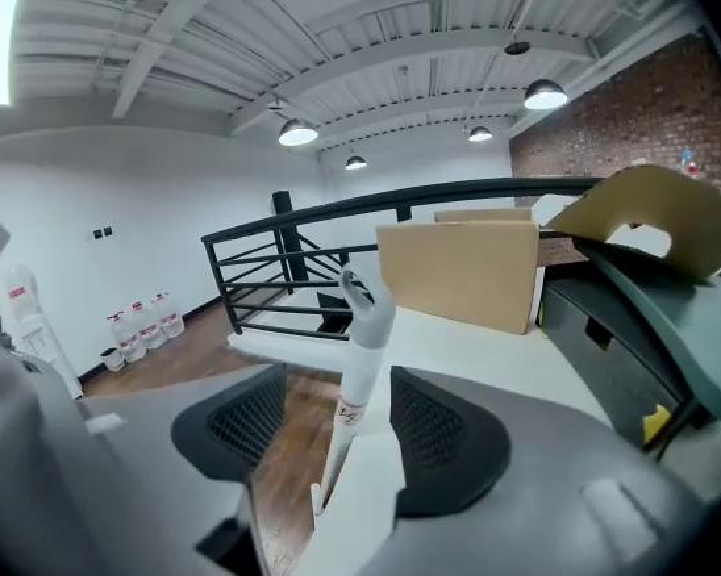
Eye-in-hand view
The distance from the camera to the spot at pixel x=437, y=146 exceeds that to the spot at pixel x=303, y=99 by 2.16 m.
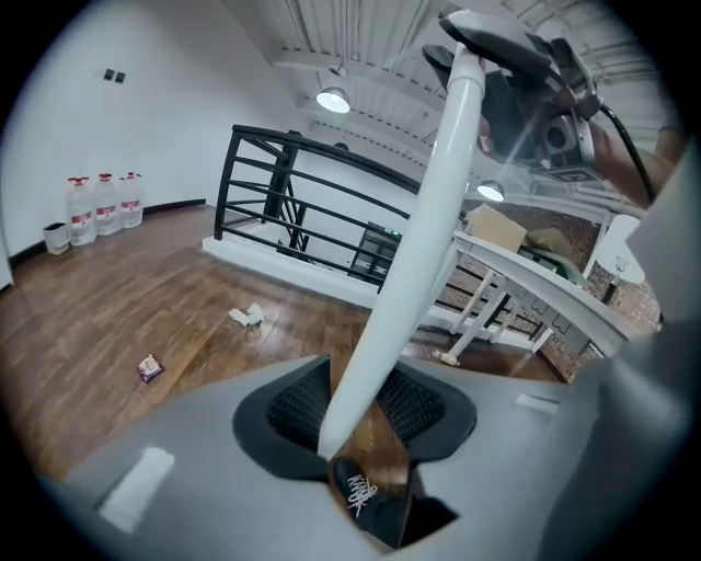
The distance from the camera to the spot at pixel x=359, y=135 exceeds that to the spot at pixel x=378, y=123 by 1.35 m.
